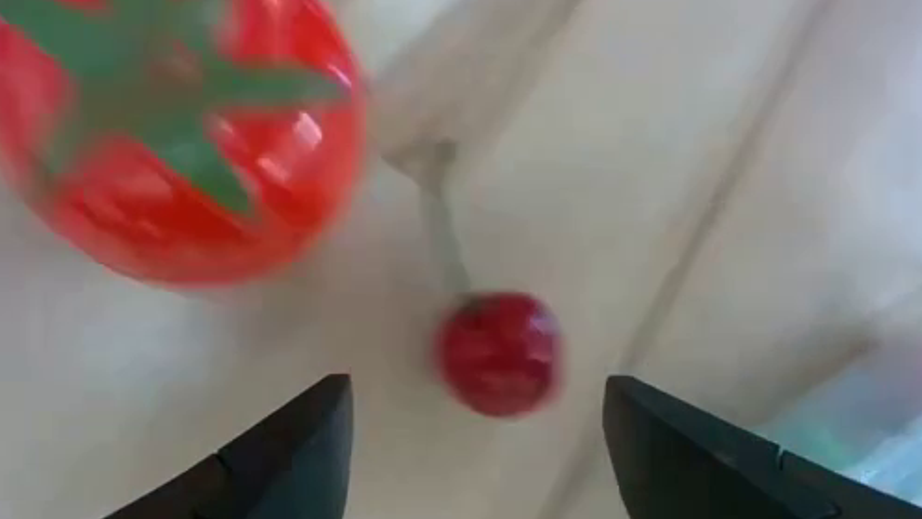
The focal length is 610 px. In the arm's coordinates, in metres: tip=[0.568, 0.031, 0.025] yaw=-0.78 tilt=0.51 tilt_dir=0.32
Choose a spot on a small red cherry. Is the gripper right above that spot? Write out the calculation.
Small red cherry: at (497, 354)
Spot straight below the gripper: (461, 393)
Error right in the image ≈ 0.006 m
Error up in the image ≈ 0.008 m
Image right, in the arm's axes = (cos(yaw), sin(yaw)) = (cos(-0.78), sin(-0.78)) = (0.711, -0.703)
Image up, in the arm's axes = (-sin(yaw), cos(yaw)) = (0.703, 0.711)
Move = error right * image right + error up * image up = 0.006 * (0.711, -0.703) + 0.008 * (0.703, 0.711) = (0.010, 0.001) m
New position = tip + move = (0.568, 0.031) + (0.010, 0.001) = (0.578, 0.032) m
Length of the move = sqrt(0.010^2 + 0.001^2) = 0.010 m
Lined up (within 0.02 m)? 0.010 < 0.02, so yes
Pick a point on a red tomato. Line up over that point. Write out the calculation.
Red tomato: at (166, 118)
Spot straight below the gripper: (461, 393)
Error right in the image ≈ -0.054 m
Error up in the image ≈ 0.038 m
Image right, in the arm's axes = (cos(yaw), sin(yaw)) = (cos(-0.78), sin(-0.78)) = (0.711, -0.703)
Image up, in the arm's axes = (-sin(yaw), cos(yaw)) = (0.703, 0.711)
Move = error right * image right + error up * image up = -0.054 * (0.711, -0.703) + 0.038 * (0.703, 0.711) = (-0.012, 0.065) m
New position = tip + move = (0.568, 0.031) + (-0.012, 0.065) = (0.556, 0.096) m
Length of the move = sqrt((-0.012)^2 + 0.065^2) = 0.066 m
Lined up before moving (within 0.02 m)? 0.066 >= 0.02, so no
